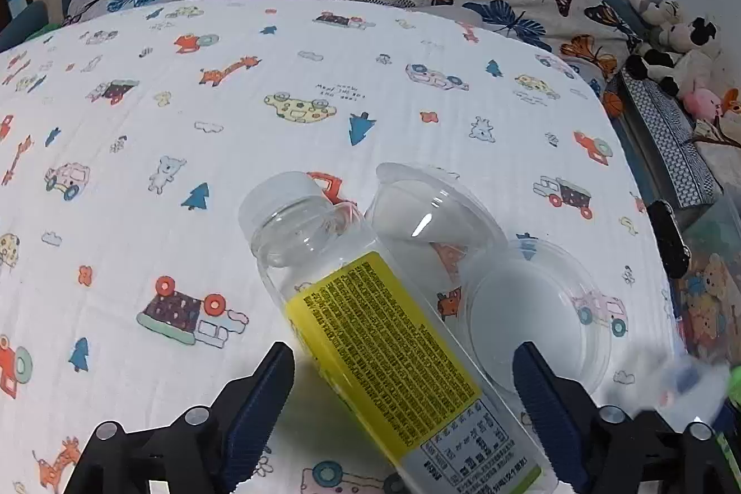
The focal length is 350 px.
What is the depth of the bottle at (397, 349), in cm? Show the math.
Physical span ≈ 4.1 cm
Endpoints: (339, 394), (440, 318)
Apparent span = sqrt((440 - 339)^2 + (394 - 318)^2) = 126 px
Distance from the camera = focal length * physical span / apparent span = 350 * 4.1 / 126 = 11.4 cm
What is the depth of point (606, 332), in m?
0.188
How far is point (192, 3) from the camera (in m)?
0.250
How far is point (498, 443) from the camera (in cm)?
9.6
